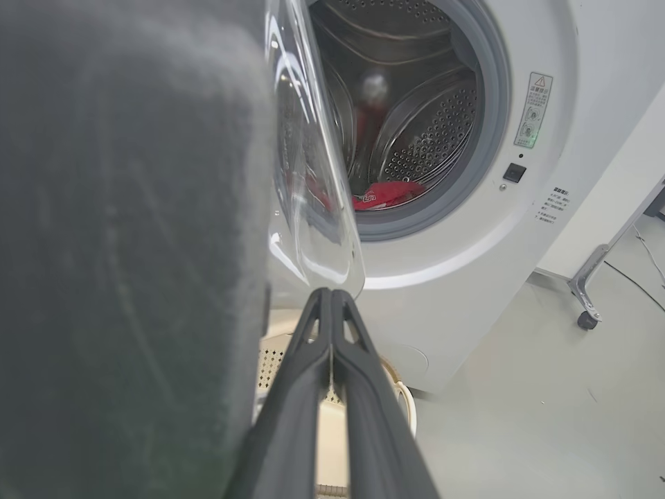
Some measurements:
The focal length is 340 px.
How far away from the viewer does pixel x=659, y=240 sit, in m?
around 2.136 m
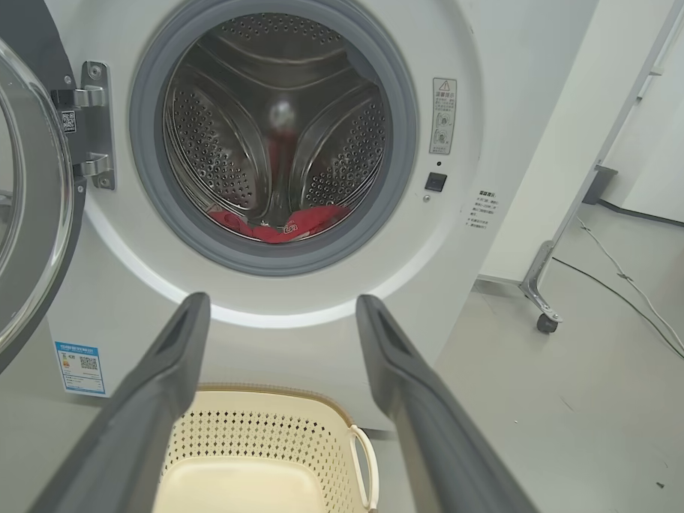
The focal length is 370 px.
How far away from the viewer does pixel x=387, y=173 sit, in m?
around 0.446 m
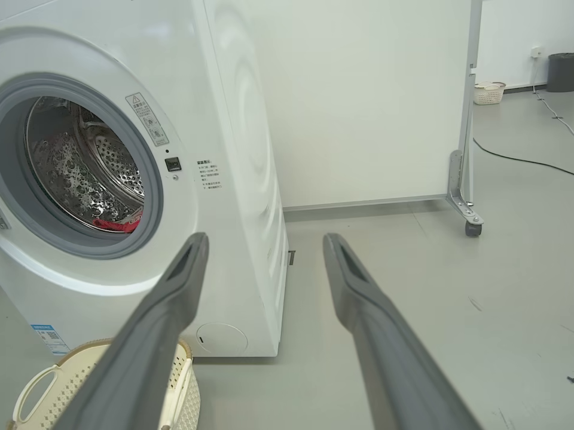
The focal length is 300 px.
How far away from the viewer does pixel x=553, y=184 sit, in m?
around 1.198 m
